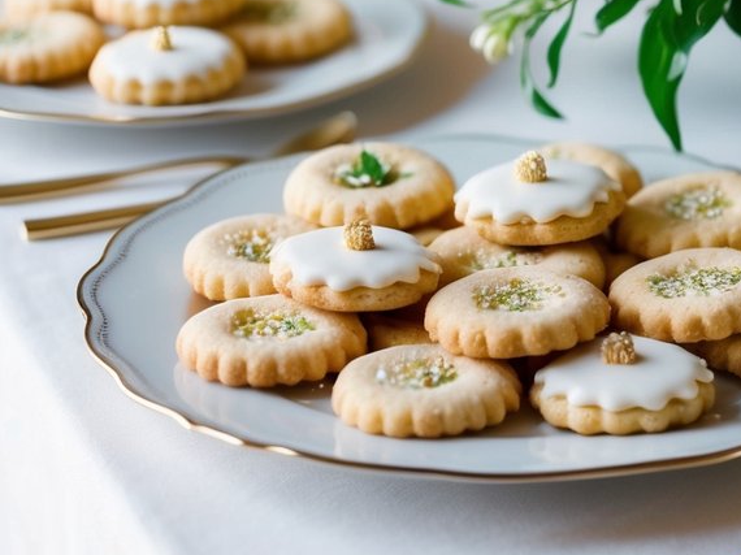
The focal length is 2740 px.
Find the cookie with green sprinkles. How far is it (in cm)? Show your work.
Pixel: (268, 342)
Endpoints: (176, 345), (365, 341)
Size in the image = √((365 − 176)² + (345 − 341)²) = 189 px
Physical size ≈ 6.0 cm
Distance from the camera = focal length × physical size / size in the image = 2740 × 6.0 / 189 = 87.0 cm
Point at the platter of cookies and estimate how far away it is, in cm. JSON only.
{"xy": [503, 306], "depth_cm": 85.7}
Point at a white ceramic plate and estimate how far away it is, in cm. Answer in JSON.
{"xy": [521, 445], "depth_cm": 82.6}
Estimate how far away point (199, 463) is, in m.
0.85
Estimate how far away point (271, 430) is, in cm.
83.3
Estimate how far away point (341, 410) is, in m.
0.84
